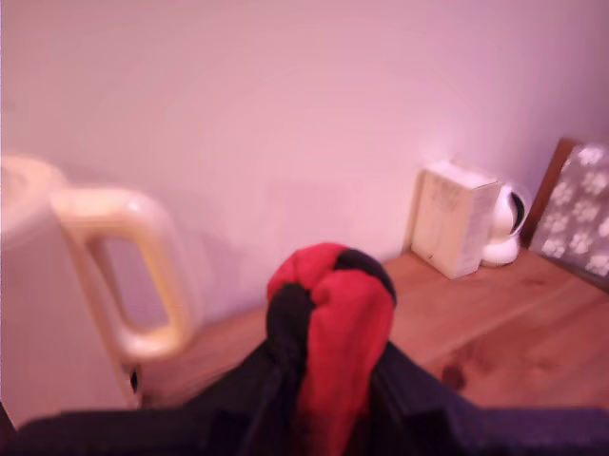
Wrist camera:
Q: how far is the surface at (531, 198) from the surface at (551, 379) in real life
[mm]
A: 330 mm
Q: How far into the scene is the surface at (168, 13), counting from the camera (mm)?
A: 360 mm
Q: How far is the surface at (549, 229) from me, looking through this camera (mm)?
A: 679 mm
